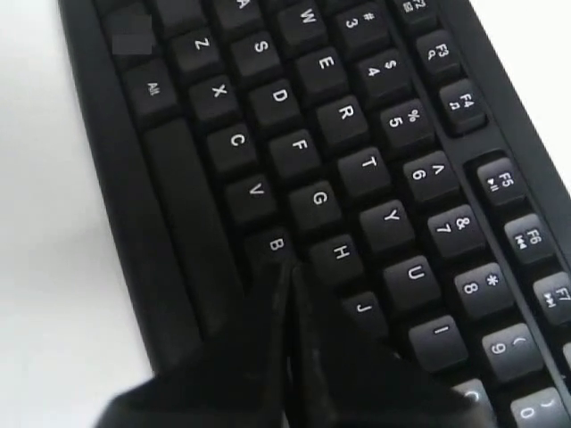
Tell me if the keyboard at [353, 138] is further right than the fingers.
Yes

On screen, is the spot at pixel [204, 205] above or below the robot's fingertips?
Above

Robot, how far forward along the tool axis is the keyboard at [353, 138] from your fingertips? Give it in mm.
42

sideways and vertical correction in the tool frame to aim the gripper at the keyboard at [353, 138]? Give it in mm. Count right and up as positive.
(22, 41)

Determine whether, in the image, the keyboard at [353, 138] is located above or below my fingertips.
Above

